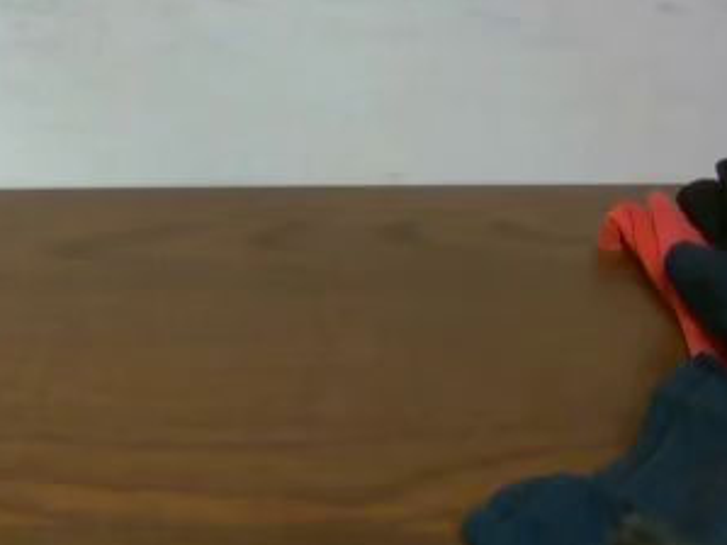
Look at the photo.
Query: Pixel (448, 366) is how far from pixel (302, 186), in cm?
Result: 23.4
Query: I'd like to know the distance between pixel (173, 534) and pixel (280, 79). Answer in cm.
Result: 35.6
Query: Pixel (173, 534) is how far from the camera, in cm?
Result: 30.3
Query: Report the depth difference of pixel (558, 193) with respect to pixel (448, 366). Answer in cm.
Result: 19.8
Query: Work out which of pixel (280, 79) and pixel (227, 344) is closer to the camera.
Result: pixel (227, 344)
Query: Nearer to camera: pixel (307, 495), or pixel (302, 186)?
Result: pixel (307, 495)
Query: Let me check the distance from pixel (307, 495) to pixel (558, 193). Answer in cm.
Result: 36.2
